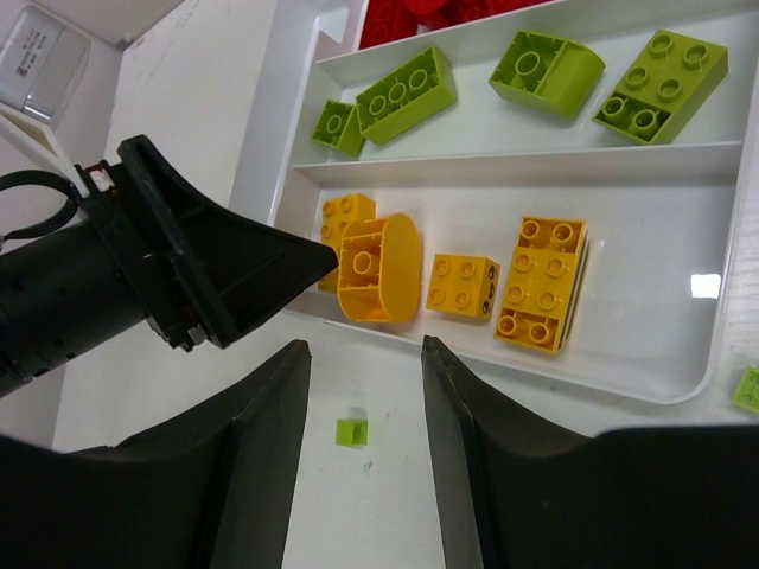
If the robot exchanged the positions of the glossy lime green brick at <678, 70> and the studded yellow-orange brick at <465, 281>, would the glossy lime green brick at <678, 70> appear on the right or left of the studded yellow-orange brick at <465, 281>?
a: left
b: right
a: left
To start with the rightmost of the two items in the image, which should the arm pick up, the studded yellow-orange brick at <465, 281> or the glossy lime green brick at <678, 70>?
a: the studded yellow-orange brick
b: the glossy lime green brick
b: the glossy lime green brick
